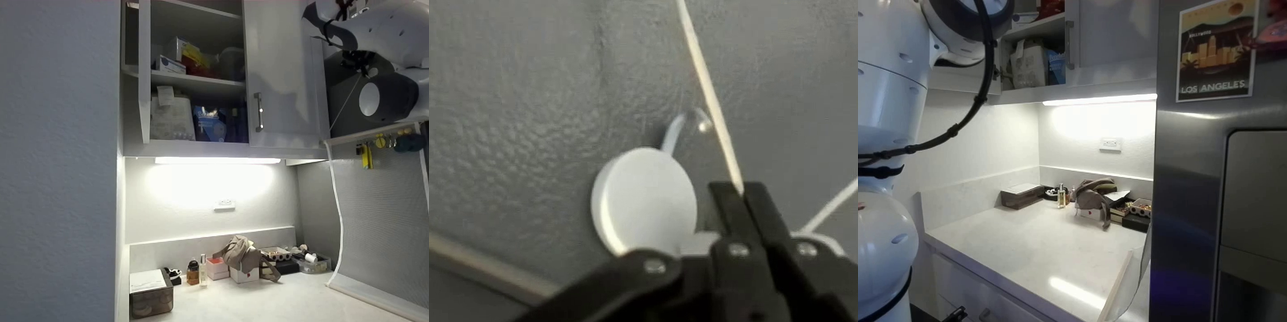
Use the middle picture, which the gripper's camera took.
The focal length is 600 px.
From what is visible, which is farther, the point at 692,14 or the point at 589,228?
the point at 692,14

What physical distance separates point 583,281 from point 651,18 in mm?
111

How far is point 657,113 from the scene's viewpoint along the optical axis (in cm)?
19.1

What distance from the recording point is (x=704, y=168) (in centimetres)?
19.4

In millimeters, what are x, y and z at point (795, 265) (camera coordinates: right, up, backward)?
(31, -21, -123)

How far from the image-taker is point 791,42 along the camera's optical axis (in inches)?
9.57

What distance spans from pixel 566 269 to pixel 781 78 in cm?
12.1

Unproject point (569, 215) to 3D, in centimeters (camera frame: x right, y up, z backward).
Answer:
(-2.0, -1.5, -16.4)

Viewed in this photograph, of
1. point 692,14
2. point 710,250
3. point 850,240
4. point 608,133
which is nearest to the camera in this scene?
point 710,250

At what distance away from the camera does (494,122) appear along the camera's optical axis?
157 mm

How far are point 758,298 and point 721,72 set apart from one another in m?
0.124

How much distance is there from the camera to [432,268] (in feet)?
0.495

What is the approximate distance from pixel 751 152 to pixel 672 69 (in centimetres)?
4.2

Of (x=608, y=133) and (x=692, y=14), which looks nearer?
(x=608, y=133)

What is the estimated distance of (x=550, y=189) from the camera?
0.162 metres

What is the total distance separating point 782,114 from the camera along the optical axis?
229mm

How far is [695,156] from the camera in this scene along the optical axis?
19.4 cm

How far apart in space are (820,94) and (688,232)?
0.103 m

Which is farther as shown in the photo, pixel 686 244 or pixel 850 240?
pixel 850 240

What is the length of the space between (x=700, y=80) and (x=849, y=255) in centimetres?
9.2

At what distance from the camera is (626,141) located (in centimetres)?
18.1

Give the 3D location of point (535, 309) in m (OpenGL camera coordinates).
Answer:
(-0.019, -0.026, -0.106)

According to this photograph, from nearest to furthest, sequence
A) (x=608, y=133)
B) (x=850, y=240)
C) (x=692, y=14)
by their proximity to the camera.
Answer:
(x=608, y=133) < (x=692, y=14) < (x=850, y=240)
